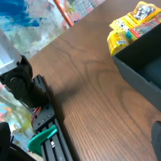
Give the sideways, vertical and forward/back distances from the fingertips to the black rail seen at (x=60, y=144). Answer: The fingertips need to go 39 mm left, 180 mm down and 150 mm forward.
